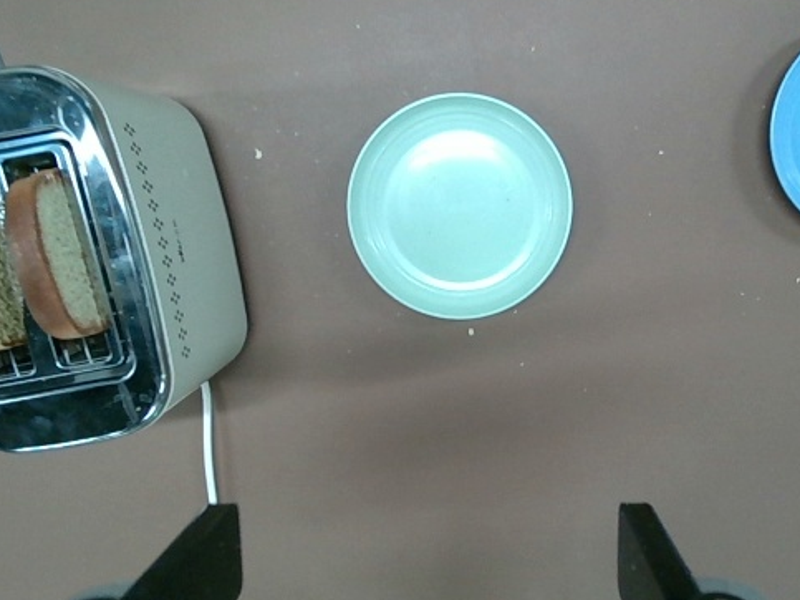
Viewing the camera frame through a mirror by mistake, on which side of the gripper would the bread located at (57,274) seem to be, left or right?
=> right
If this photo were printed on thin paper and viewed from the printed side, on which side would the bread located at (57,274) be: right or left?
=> left
